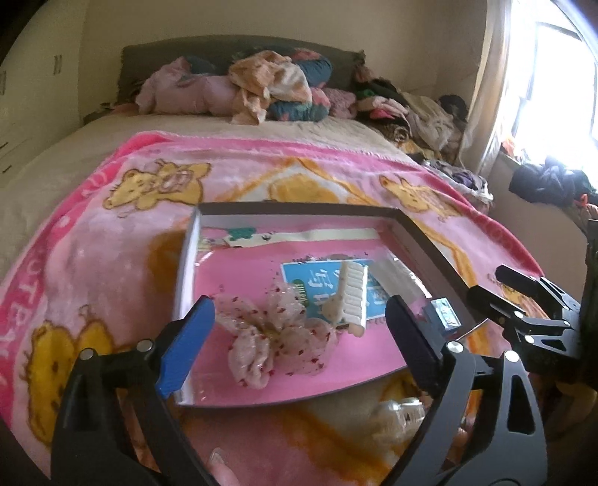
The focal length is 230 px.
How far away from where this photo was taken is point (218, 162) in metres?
0.445

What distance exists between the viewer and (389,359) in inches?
7.08

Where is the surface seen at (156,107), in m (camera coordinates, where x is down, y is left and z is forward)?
(-0.752, 0.815, 0.982)

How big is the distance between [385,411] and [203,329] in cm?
12.9

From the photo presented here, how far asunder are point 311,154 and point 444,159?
1.494 meters

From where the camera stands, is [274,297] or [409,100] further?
[409,100]

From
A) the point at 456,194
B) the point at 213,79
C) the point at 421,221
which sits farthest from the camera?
the point at 213,79

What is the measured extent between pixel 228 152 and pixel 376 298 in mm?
425

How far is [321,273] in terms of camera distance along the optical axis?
0.249 meters

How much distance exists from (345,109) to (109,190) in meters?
1.537

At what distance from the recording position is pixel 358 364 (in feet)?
0.568

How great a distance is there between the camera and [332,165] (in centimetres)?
53.6

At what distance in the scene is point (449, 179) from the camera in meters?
1.148

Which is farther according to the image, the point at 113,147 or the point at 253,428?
the point at 113,147

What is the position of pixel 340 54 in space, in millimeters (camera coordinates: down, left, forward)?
(-1566, -362, 1486)

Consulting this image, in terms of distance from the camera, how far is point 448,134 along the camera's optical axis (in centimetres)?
132.7

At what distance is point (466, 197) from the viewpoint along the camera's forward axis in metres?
1.093
